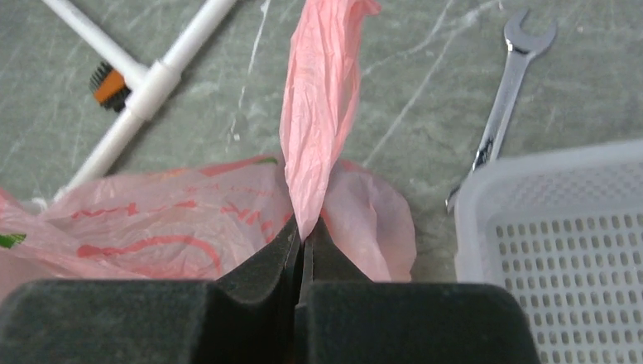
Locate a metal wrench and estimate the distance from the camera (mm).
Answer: (506, 86), 349 mm
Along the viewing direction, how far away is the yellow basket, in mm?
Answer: I can't see the yellow basket here.
